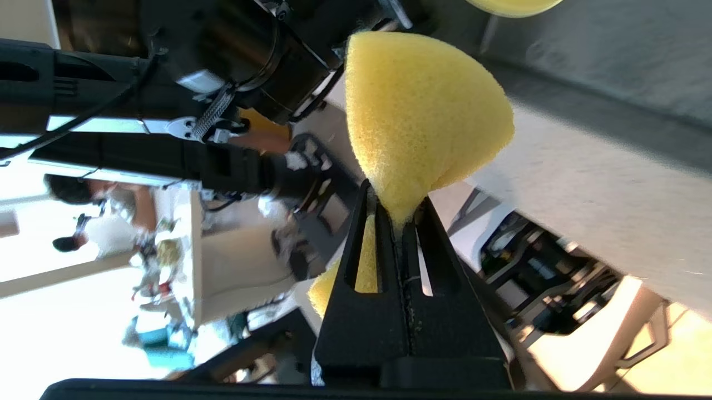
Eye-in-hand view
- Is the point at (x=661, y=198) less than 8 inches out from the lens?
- No
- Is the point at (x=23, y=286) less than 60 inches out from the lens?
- No
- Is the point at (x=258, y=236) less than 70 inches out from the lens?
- No
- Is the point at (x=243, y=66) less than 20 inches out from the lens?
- Yes
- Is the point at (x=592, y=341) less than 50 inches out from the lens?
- Yes
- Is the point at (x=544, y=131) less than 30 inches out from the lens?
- Yes
